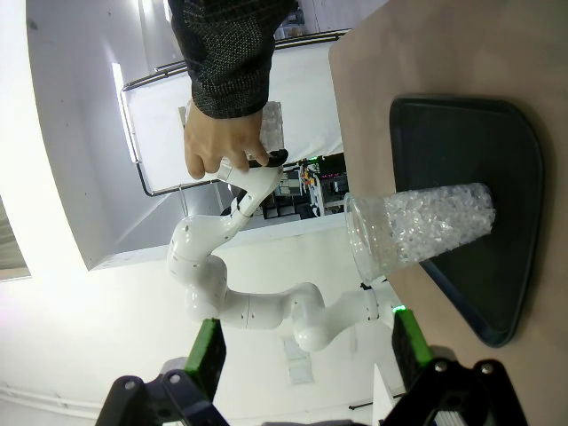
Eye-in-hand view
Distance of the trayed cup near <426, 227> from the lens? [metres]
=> 0.271
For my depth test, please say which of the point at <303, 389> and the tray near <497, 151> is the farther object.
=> point at <303, 389>
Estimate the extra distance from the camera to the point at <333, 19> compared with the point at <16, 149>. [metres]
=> 1.807
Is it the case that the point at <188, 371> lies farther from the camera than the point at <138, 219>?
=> no
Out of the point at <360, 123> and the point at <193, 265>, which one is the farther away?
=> point at <193, 265>
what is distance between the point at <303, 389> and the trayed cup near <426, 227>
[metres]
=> 2.599
